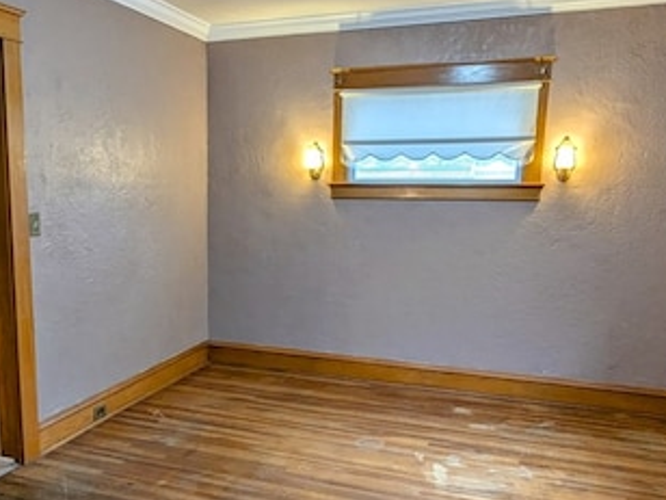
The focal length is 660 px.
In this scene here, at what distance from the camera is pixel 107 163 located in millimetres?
3830

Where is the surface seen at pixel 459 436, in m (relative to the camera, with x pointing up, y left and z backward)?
(-1.12, -0.73, -3.96)

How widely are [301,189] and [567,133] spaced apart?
1823 mm

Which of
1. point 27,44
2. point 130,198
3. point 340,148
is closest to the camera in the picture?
point 27,44

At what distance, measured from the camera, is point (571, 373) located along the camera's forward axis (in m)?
4.65

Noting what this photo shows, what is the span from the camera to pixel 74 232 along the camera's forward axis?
3.57 meters

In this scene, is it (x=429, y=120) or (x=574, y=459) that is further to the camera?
(x=429, y=120)

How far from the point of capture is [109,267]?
390 centimetres

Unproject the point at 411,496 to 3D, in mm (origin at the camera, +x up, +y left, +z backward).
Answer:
(-1193, -366, -3150)

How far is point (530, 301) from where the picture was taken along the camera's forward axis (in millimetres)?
4678

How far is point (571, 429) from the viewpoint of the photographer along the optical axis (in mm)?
4163

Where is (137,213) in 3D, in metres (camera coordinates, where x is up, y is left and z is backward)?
(0.24, 1.29, -4.18)

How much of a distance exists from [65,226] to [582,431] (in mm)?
3288

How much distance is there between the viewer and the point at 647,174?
4.45m

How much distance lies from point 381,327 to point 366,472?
1.69 meters

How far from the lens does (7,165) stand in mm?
3055

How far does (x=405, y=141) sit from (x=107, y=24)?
2.14m

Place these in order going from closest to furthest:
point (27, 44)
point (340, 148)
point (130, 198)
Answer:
1. point (27, 44)
2. point (130, 198)
3. point (340, 148)

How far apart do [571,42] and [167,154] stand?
2712mm

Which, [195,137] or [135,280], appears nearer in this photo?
[135,280]

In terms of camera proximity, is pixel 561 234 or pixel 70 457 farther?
pixel 561 234

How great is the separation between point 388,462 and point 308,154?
92.5 inches

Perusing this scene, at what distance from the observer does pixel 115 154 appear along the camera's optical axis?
392cm
